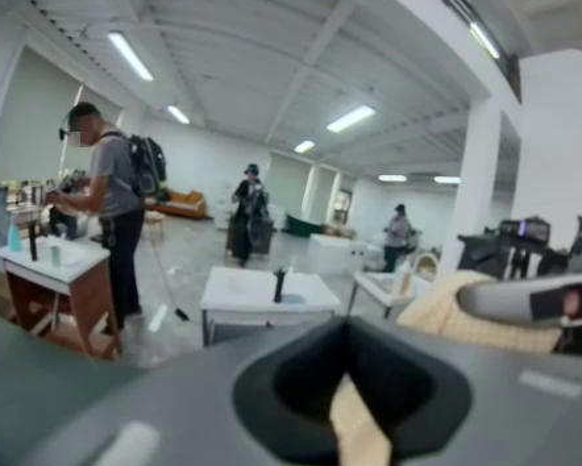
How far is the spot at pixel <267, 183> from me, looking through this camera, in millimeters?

5654mm.

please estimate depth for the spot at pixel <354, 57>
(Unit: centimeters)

152.7cm.

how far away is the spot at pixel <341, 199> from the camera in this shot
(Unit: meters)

5.294m.

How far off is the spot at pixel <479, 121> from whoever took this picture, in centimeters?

106.8cm.

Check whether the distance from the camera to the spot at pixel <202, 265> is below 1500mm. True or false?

False.

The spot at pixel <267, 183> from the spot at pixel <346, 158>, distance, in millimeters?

2351mm.

